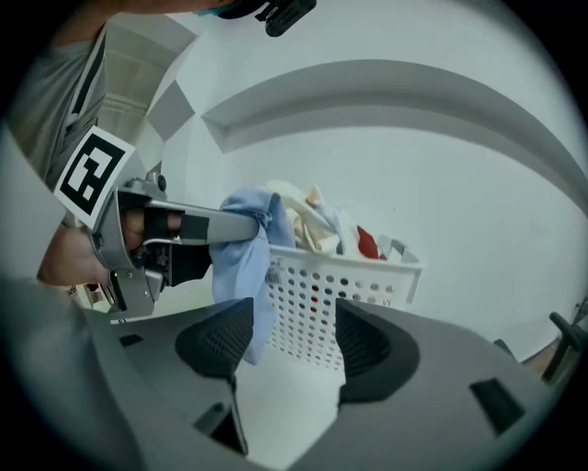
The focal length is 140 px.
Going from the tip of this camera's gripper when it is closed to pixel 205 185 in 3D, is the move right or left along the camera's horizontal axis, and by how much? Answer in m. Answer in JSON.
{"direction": "left", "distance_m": 0.401}

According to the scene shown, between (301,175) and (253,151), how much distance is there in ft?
0.864

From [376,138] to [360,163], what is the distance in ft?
0.344

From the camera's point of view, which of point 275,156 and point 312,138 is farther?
point 275,156

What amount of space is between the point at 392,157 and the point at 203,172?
75.2 centimetres

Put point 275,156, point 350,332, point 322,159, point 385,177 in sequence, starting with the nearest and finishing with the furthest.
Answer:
point 350,332
point 385,177
point 322,159
point 275,156

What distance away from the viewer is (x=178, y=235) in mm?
87

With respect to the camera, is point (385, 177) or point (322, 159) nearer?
point (385, 177)

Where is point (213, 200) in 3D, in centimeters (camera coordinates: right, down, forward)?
(-39.0, -16.8, 61.2)

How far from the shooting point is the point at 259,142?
523mm

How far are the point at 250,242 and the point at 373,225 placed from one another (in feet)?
1.324

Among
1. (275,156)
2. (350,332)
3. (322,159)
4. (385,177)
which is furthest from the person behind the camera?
(275,156)

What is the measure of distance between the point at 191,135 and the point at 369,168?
0.722 meters

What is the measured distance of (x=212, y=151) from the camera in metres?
0.558

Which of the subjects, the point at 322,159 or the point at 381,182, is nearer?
the point at 381,182

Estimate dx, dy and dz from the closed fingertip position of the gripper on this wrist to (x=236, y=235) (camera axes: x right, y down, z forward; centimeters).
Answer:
(-4.4, -5.2, 1.2)

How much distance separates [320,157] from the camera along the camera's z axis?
1.448 feet

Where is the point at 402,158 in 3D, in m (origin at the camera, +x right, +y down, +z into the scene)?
(0.346, -0.241, 0.339)

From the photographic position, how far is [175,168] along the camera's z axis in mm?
509

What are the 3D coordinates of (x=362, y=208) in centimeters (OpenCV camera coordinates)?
(22.1, -8.4, 41.3)

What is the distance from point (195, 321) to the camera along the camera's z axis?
0.052 m

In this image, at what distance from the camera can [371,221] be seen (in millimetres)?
407

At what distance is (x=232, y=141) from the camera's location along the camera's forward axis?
0.577 m

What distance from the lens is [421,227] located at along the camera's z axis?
346mm

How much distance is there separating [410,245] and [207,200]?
828 millimetres

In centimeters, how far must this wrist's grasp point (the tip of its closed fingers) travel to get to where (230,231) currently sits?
7.4

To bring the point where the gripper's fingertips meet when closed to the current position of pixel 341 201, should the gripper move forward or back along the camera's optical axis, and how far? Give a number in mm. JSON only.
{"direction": "forward", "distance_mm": 330}
